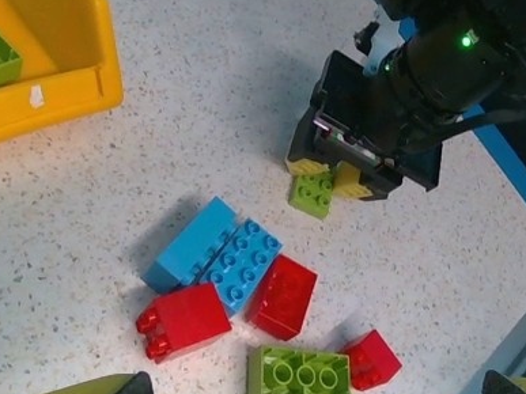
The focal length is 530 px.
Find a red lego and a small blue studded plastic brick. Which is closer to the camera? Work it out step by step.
Red lego: pixel (185, 319), depth ~ 29.6 cm
Small blue studded plastic brick: pixel (239, 265), depth ~ 34.3 cm
Depths: 29.6 < 34.3
Answer: red lego
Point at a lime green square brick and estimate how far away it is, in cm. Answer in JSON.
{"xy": [286, 377], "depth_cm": 32.6}
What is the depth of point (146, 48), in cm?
41.6
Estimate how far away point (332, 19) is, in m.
0.56
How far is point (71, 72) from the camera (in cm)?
31.7
